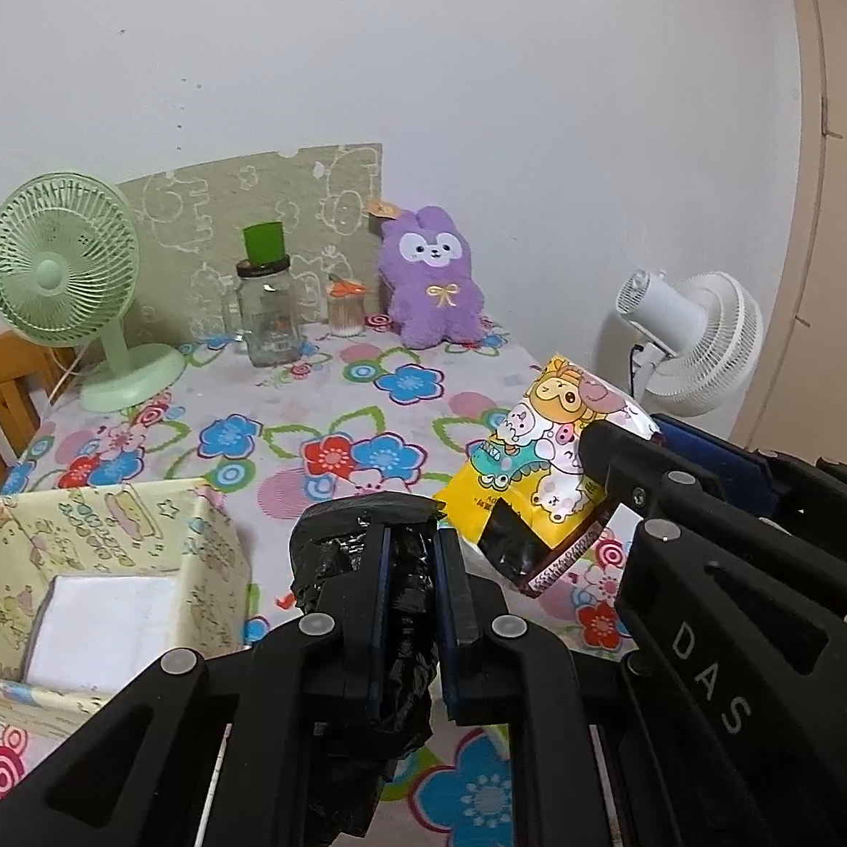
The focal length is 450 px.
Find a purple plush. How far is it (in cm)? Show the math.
Location: (435, 304)
Edge pixels: (391, 287), (471, 270)
Size in the image = √((471 - 391)² + (287 - 270)²) = 82 px
Real size ≈ 11.8 cm
Depth = focal length × real size / size in the image = 450 × 11.8 / 82 = 64.8 cm
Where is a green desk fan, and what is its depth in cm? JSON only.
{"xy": [61, 252], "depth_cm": 34.6}
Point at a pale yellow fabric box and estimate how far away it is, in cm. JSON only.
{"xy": [161, 527], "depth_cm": 26.3}
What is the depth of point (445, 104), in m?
0.553
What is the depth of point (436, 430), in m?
0.459
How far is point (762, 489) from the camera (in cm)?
9.4
